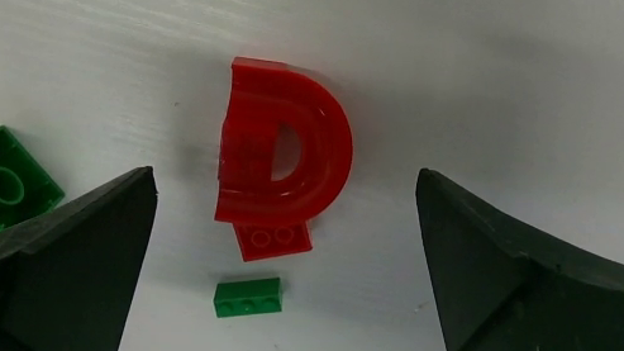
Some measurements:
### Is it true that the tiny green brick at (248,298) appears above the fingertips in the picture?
No.

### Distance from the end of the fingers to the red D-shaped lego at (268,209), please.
That's about 1.1 cm.

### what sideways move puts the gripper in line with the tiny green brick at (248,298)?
Roughly 1.3 cm to the left.

